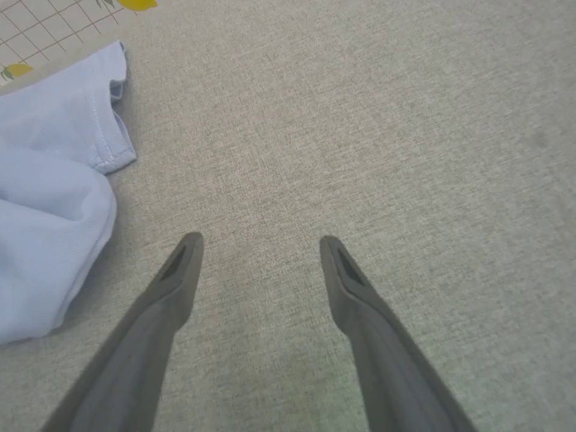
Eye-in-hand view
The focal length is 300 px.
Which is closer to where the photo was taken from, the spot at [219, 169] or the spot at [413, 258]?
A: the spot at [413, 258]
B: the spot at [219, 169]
A
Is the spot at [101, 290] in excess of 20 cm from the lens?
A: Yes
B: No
B
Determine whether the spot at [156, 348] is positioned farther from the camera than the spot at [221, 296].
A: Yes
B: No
B
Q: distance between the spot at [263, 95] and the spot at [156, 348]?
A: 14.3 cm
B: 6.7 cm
A
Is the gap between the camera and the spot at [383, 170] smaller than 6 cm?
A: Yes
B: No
B
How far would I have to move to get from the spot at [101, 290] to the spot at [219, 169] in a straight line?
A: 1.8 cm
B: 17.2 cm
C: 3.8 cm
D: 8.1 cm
D
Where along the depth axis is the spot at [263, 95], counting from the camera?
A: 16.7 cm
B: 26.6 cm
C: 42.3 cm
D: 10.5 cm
A
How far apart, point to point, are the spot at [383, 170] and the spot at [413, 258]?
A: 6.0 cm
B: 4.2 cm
B
